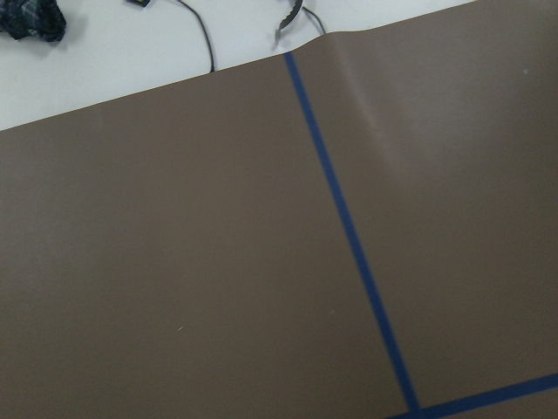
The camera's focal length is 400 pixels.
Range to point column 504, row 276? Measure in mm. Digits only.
366
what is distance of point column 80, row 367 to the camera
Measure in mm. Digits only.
377
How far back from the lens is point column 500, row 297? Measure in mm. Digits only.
360
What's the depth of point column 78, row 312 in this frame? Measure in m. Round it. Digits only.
0.40
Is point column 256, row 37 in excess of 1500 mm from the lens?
No
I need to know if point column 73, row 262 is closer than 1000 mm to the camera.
Yes
